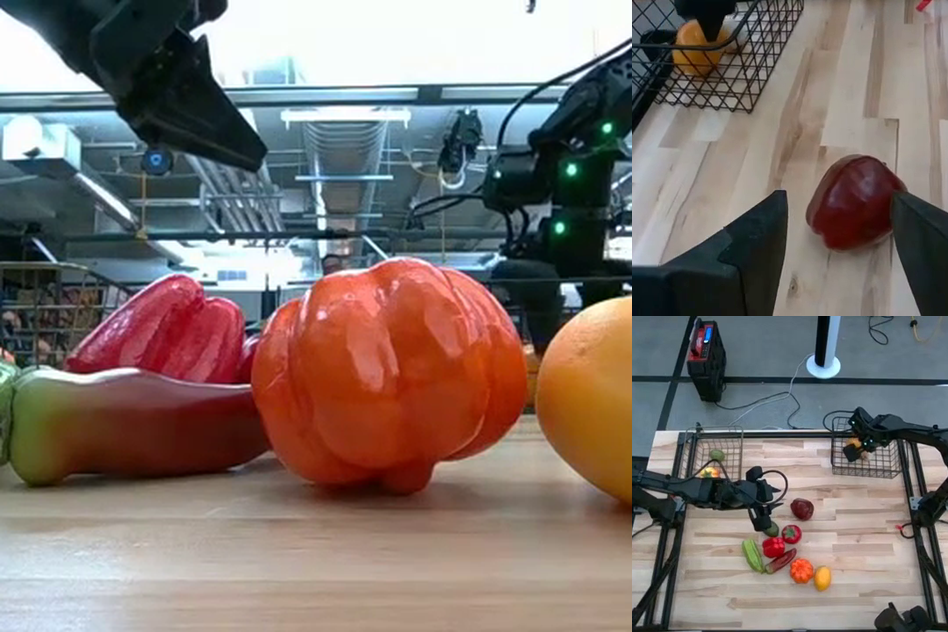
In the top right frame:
> From the wrist camera view, is the dark red fruit seen at 854,201 on the gripper's left side? Return a boolean.
false
> What forward advance puts the fingertips level with the dark red fruit seen at 854,201? No need to be exact.
109 mm
